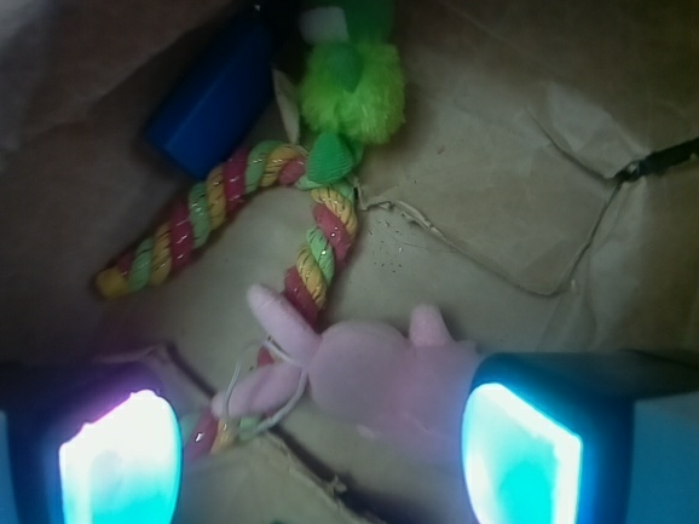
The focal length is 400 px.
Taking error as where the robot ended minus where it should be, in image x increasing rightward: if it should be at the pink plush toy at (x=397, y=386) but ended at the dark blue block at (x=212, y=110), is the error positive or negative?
negative
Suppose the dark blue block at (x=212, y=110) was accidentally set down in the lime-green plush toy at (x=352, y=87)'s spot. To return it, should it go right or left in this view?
left
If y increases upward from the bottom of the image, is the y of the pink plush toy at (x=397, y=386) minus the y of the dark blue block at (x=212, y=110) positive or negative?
negative
